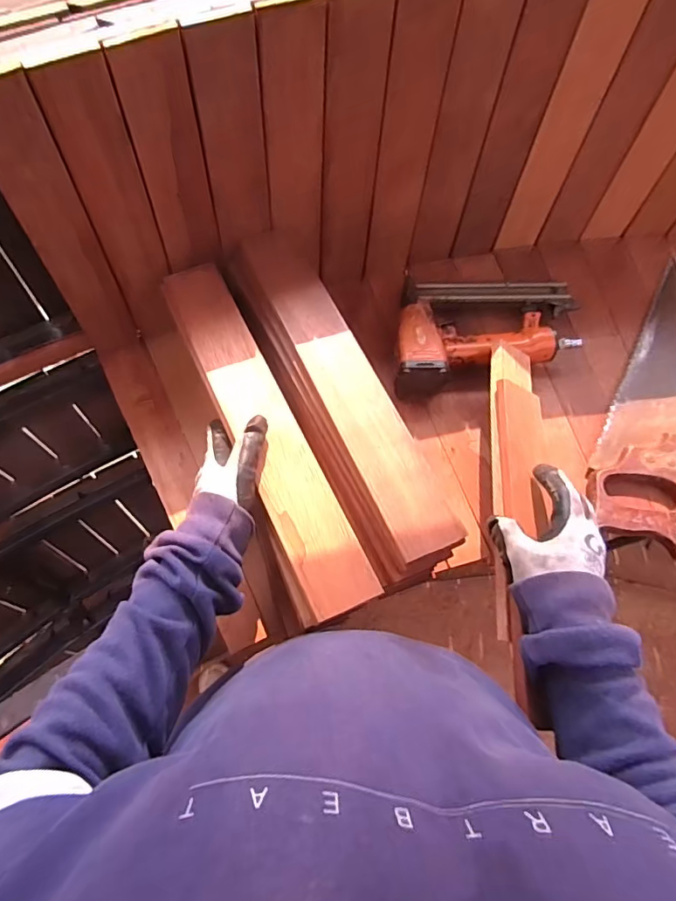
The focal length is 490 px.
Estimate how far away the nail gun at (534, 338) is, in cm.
63.5
